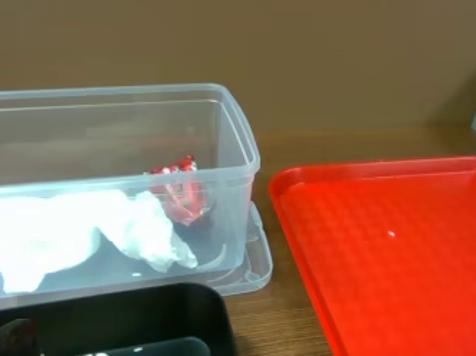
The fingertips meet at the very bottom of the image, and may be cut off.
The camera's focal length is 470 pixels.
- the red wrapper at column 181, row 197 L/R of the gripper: Left
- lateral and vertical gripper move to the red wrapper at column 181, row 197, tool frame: Left: 0.058 m, down: 0.073 m
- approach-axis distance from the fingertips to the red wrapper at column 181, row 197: 0.200 m
